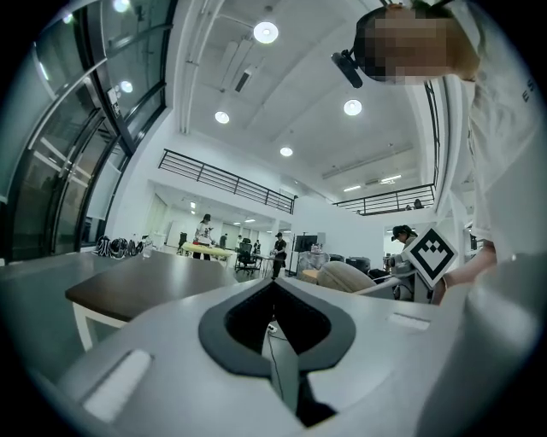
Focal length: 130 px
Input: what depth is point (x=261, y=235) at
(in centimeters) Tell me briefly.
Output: The estimated depth of point (x=261, y=235) from the camera is 993.8 cm.
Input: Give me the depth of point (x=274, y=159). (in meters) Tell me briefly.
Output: Point (x=274, y=159) sits 6.201 m from the camera.
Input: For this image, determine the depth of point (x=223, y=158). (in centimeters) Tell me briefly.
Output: In this image, the depth of point (x=223, y=158) is roughly 498.5 cm.
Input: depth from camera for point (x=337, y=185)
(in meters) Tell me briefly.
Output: Point (x=337, y=185) sits 8.509 m from the camera.
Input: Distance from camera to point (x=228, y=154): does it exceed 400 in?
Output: no
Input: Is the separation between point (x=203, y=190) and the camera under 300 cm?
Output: no
